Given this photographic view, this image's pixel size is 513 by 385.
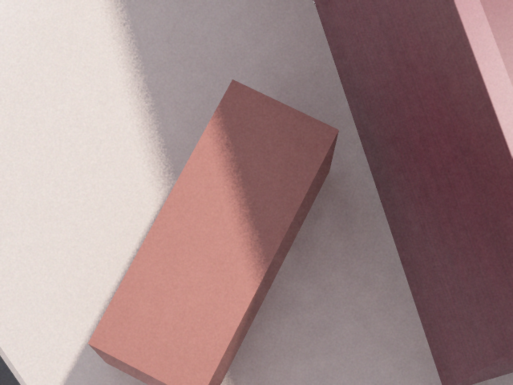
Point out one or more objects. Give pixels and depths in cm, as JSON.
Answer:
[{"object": "block", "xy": [216, 242], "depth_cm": 38.1}]

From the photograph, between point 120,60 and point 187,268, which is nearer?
point 187,268

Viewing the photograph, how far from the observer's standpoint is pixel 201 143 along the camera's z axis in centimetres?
39.1

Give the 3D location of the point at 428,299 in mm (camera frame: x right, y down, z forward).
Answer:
(61, 38, 399)

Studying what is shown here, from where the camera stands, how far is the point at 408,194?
0.384 meters

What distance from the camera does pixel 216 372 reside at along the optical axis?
37.7cm

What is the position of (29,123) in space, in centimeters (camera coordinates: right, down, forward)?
(-9.0, -2.7, 44.4)

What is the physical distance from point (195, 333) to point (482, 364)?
0.094 m

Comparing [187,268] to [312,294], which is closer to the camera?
[187,268]

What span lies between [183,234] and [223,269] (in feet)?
0.059

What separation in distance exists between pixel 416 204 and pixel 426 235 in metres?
0.011

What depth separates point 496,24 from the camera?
1.488ft

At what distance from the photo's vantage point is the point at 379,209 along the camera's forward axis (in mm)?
435

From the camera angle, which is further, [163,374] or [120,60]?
[120,60]

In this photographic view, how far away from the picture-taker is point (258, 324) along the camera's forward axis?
16.64 inches

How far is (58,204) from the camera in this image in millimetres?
435

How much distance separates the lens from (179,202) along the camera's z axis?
0.385m
